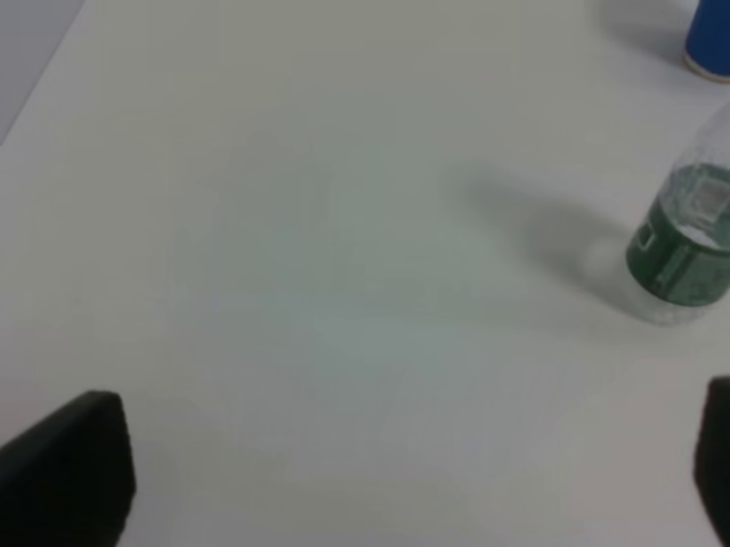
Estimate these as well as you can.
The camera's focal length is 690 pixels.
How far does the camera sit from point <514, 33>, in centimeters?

52.6 cm

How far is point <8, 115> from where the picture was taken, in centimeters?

44.2 cm

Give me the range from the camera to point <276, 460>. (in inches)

12.2 in

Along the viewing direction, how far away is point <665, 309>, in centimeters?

36.0 cm

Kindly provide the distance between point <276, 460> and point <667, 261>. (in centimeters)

20.6 cm

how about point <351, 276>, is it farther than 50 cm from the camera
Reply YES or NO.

NO

